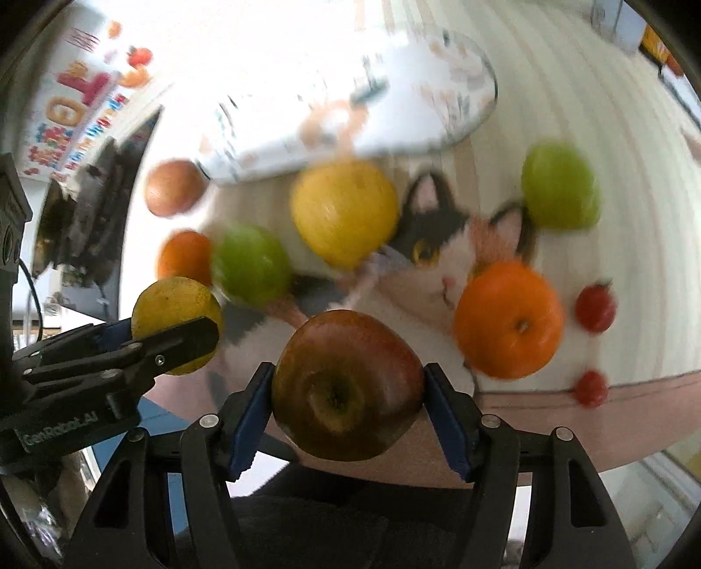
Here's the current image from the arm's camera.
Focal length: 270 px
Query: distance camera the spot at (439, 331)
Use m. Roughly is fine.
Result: 0.16 m
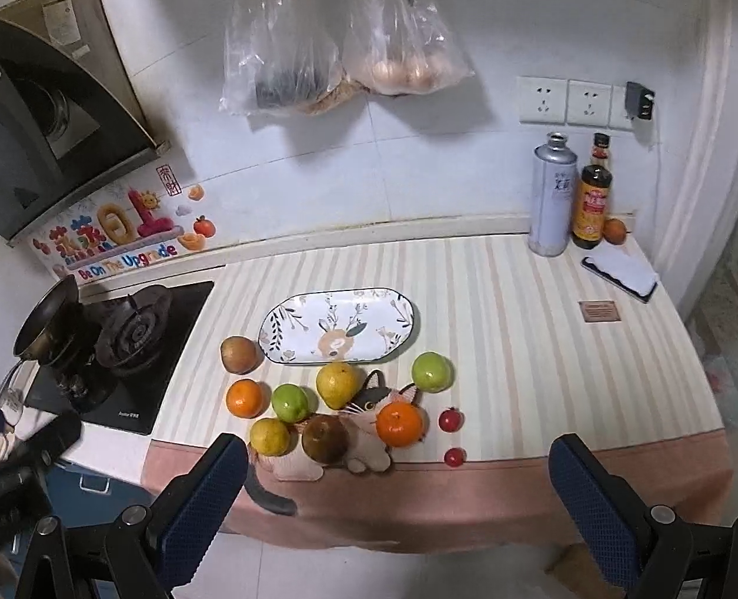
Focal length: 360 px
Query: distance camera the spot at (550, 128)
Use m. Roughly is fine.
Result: 0.55 m
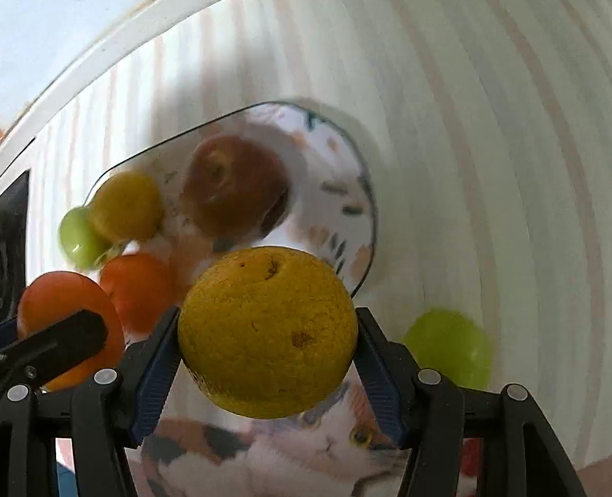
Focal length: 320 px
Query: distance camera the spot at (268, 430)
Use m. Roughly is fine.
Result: 0.21 m
